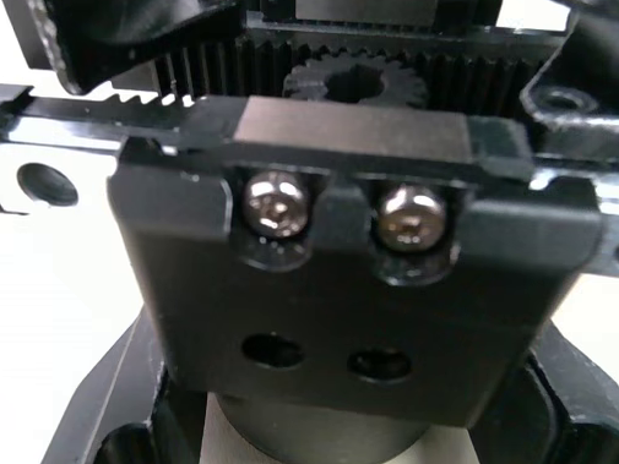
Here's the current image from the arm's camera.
In this picture, how far from the camera is the point at x=313, y=440? I need it in cm. Digits only. 7.3
In this picture, how far from the camera is the point at x=222, y=456? I need it in cm. Digits only. 8.3
In this picture, how far from the camera is the point at x=197, y=447? I need it in cm. Digits only. 7.1
